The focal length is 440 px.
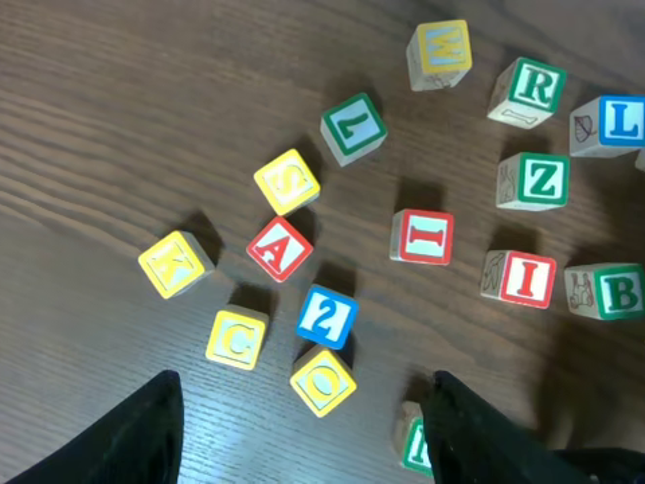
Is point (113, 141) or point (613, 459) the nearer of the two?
point (613, 459)

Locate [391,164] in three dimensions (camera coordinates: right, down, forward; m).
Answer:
(0.045, -0.051, 0.290)

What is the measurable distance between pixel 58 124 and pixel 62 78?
0.03 m

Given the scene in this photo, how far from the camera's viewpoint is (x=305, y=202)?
0.878ft

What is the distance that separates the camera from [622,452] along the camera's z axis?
22.0 centimetres

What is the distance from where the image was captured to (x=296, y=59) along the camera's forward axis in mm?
290

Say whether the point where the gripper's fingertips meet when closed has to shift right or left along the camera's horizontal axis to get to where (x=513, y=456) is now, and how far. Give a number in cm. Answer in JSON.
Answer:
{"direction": "right", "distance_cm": 3.4}

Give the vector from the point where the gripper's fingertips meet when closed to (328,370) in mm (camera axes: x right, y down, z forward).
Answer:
(9, 41, 160)

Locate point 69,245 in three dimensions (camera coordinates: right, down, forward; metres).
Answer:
(-0.168, 0.002, 0.280)

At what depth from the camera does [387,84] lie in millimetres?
292

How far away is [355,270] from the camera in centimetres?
28.7

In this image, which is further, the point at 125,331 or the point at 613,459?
the point at 125,331

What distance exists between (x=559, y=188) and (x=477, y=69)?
0.10 metres

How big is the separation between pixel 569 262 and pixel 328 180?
0.547ft

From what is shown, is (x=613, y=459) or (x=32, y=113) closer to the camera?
(x=613, y=459)

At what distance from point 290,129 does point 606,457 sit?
252 mm

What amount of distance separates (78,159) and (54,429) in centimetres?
17.9

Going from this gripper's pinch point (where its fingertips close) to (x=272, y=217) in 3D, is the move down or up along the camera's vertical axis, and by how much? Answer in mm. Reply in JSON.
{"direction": "up", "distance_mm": 50}

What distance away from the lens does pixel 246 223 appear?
0.28 m

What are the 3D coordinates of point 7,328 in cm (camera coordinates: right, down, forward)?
(-20.9, 5.8, 27.6)

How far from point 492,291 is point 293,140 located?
0.517 ft

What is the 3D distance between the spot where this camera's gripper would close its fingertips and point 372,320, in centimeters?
19.6

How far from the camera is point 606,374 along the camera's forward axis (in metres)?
0.29

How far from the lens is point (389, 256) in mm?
288

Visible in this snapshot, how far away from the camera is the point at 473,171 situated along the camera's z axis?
0.29m
